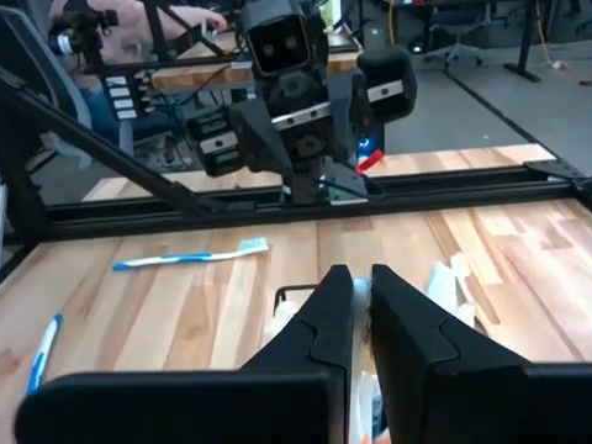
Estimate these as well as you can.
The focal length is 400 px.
Between the spot at <381, 339> and the spot at <543, 154>, the one more in the foreground is the spot at <381, 339>.
The distance from the camera to the spot at <567, 128> exceeds that to the spot at <347, 54> by 1.18 m.
Of the spot at <323, 334> and the spot at <160, 24>, the shallower in depth is the spot at <323, 334>.
The distance from the spot at <381, 339> to the spot at <323, 334> is 0.02 m.
The spot at <490, 46> is at a depth of 4.02 m.
